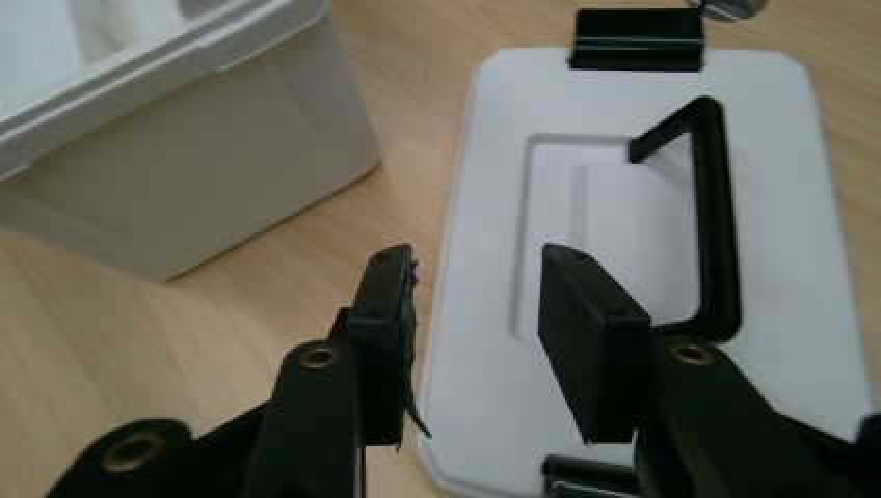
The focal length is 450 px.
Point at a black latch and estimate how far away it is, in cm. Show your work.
Location: (628, 38)
Edge pixels: (576, 40), (703, 40)
Span in pixels = 703 - 576 = 127 px
True span ≈ 6.2 cm
Distance from the camera = focal length * true span / span in pixels = 450 * 6.2 / 127 = 22.0 cm
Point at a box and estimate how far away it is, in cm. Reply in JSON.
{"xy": [185, 125], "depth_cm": 17.3}
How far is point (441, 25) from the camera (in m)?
0.306
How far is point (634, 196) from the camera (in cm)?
21.7
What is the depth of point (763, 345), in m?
0.185
